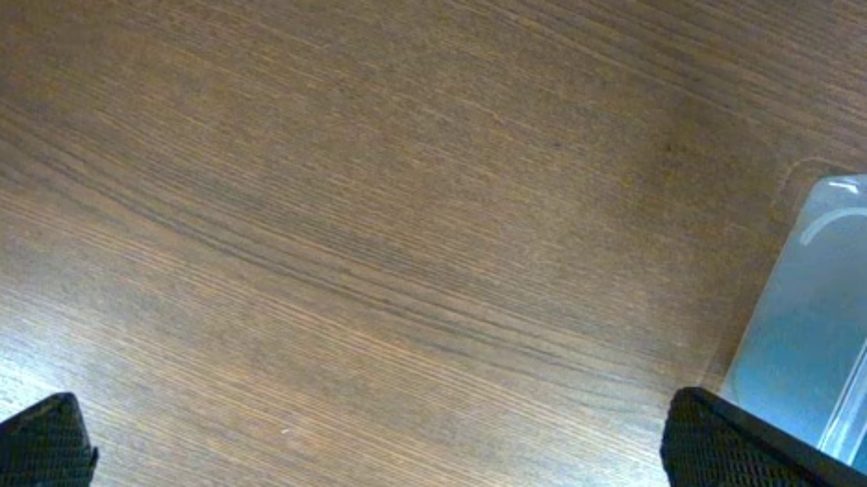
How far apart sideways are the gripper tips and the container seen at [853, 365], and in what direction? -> 0.166 meters right.
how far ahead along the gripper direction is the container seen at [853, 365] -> 0.094 meters.
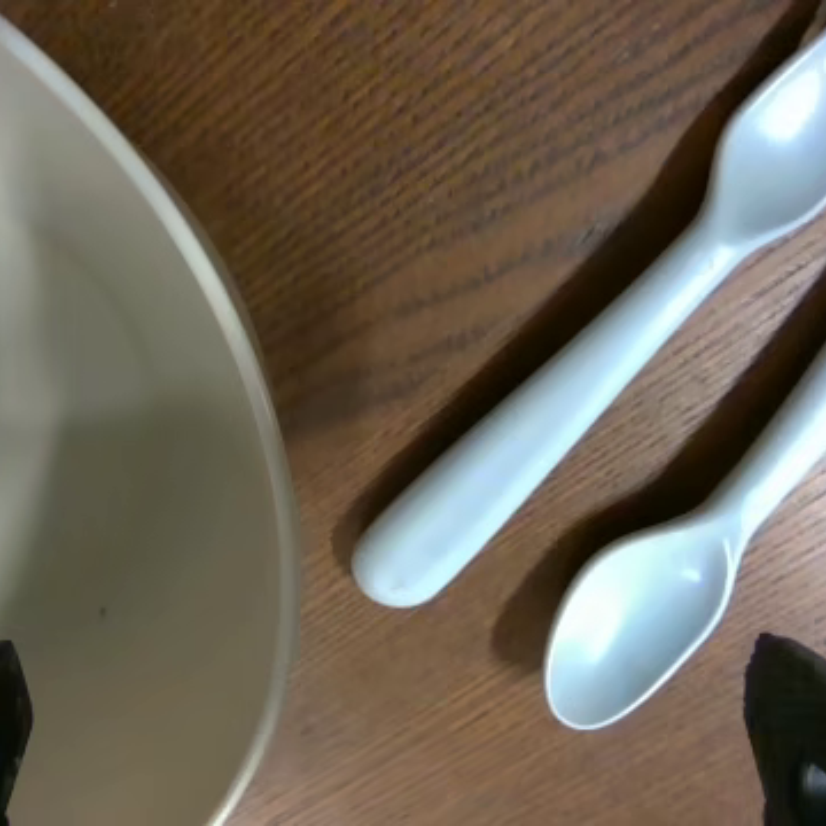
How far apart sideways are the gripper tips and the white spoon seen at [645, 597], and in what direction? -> 0.061 meters right.
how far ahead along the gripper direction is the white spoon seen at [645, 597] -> 0.060 meters.
